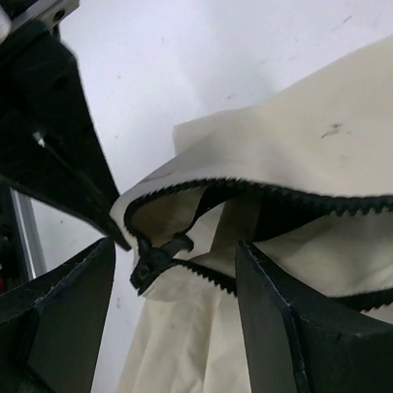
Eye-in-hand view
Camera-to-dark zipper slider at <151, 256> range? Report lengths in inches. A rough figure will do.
The range from the camera to the dark zipper slider at <151, 256> is 7 inches.
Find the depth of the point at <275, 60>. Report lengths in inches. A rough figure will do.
From where the picture was taken, the point at <275, 60> is about 12 inches away.
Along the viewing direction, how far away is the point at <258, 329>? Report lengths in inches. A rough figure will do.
The distance from the camera to the point at <258, 329> is 4 inches.
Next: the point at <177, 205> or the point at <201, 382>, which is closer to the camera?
Depth-wise, of the point at <177, 205> and the point at <201, 382>, the nearer is the point at <177, 205>.
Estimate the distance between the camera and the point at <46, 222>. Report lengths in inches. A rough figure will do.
In camera coordinates, the point at <46, 222> has a depth of 17 inches.
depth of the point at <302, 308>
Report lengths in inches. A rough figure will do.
The z-distance from the camera to the point at <302, 308> is 3 inches.
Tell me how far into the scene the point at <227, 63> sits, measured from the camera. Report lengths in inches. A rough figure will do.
The estimated depth of the point at <227, 63> from the camera is 14 inches.
